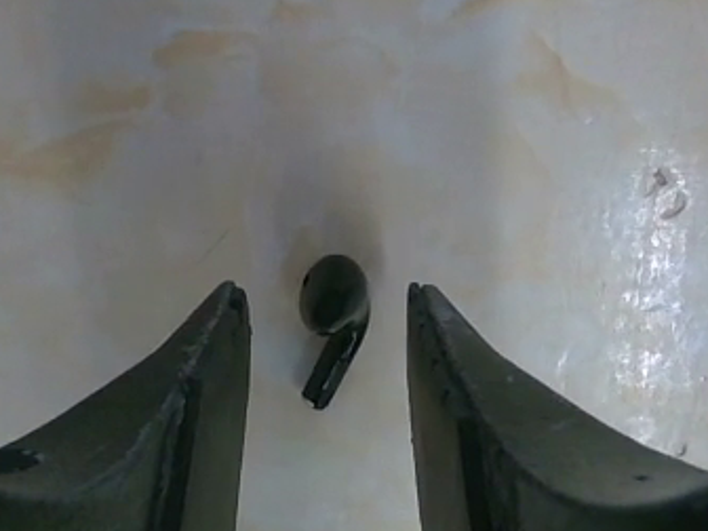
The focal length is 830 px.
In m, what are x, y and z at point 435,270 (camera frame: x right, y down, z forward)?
(0.016, 0.001, 0.164)

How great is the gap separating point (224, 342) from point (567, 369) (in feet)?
0.267

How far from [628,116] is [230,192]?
3.05 inches

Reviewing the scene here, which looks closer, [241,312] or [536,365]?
[241,312]

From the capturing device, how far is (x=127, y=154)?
15.5 cm

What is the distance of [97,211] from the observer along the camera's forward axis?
0.158 meters

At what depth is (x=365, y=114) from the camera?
6.09 inches

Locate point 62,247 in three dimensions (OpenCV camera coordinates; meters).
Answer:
(-0.057, -0.004, 0.159)

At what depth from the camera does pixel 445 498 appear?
3.74 inches

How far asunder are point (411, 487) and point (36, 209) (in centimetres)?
9.5

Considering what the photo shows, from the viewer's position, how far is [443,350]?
112 millimetres

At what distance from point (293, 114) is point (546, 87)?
0.048 metres

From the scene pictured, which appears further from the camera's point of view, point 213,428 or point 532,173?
point 532,173

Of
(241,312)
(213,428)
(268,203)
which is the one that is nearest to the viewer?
(213,428)

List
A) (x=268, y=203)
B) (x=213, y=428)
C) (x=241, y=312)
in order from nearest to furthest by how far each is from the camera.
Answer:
(x=213, y=428)
(x=241, y=312)
(x=268, y=203)

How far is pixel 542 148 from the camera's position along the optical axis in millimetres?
158

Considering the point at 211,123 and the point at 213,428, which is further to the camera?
the point at 211,123

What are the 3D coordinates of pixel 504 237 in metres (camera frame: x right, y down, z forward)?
(0.029, -0.006, 0.163)

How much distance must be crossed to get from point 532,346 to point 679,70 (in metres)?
0.061

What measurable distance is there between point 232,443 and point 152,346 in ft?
0.171

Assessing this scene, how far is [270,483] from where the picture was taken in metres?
0.176

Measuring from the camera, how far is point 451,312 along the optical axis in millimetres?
130

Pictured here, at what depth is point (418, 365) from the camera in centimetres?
12.9
